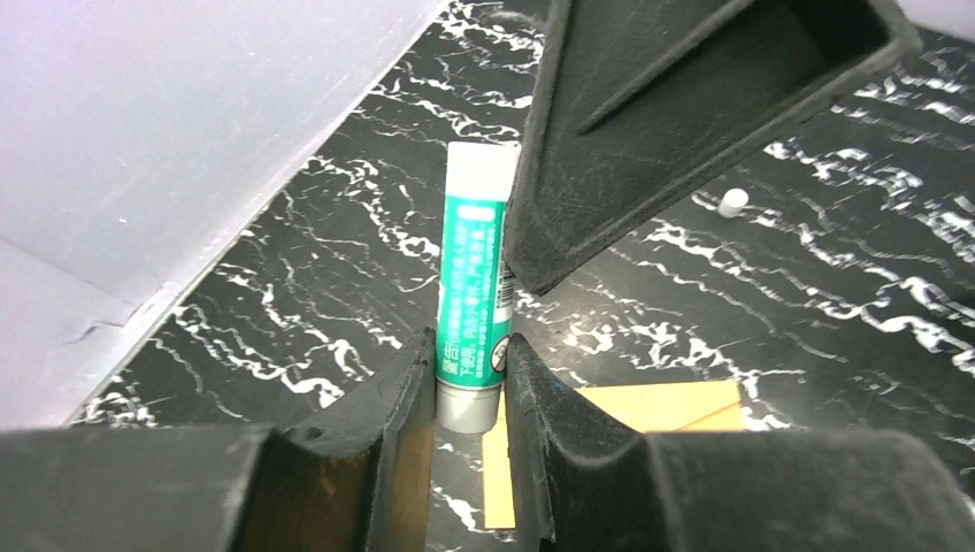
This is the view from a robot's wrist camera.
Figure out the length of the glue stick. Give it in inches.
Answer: 2.8 inches
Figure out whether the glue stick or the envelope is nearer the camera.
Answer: the glue stick
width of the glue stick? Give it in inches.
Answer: 0.7 inches
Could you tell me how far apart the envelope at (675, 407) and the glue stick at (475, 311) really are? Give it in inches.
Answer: 14.3 inches
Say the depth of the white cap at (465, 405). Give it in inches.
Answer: 5.0 inches
